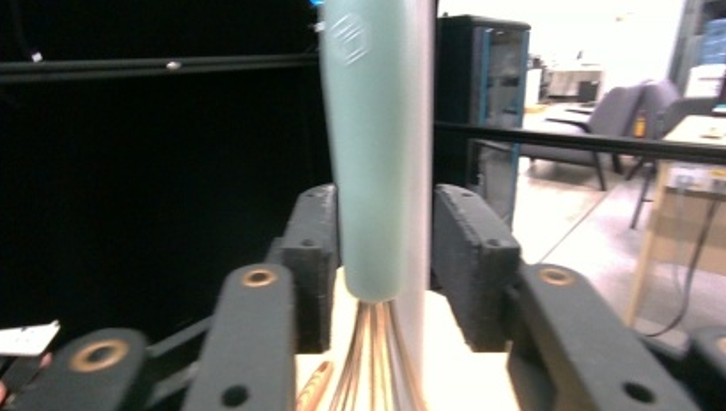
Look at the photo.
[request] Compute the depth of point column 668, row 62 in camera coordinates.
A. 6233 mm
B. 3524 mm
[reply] B
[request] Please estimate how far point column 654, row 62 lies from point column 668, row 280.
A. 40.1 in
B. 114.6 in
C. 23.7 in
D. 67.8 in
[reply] B
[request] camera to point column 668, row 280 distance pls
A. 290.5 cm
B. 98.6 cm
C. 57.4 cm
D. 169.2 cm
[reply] D
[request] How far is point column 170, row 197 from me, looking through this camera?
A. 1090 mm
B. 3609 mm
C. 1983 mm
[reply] A
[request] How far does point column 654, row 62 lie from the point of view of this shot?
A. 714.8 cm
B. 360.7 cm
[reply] B
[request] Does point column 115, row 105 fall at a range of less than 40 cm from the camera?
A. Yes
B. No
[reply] B
